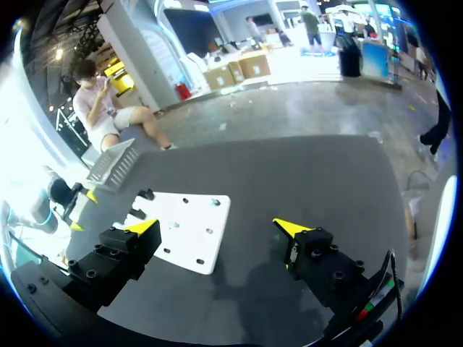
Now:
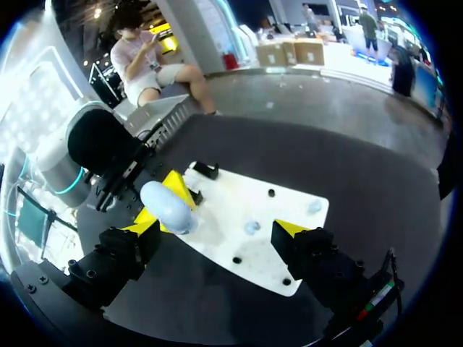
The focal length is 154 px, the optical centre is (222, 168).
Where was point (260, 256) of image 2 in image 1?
[181, 247]
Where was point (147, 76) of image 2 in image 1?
[106, 122]
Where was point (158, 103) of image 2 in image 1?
[115, 148]
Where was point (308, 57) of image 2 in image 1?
[254, 71]
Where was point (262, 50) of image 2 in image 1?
[210, 75]
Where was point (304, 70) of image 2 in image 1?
[252, 84]
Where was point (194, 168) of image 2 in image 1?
[138, 194]
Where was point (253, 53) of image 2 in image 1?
[203, 79]
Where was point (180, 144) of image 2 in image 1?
[133, 180]
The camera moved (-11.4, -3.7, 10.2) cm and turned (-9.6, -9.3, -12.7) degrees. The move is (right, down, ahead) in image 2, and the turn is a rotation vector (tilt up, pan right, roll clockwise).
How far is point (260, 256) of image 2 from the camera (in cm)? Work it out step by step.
In image 1: (181, 247)
Lens distortion: too large to triangulate
Estimated depth ≈ 18.8 cm
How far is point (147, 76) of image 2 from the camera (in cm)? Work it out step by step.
In image 1: (106, 122)
Lens distortion: too large to triangulate
Estimated depth ≈ 87.6 cm
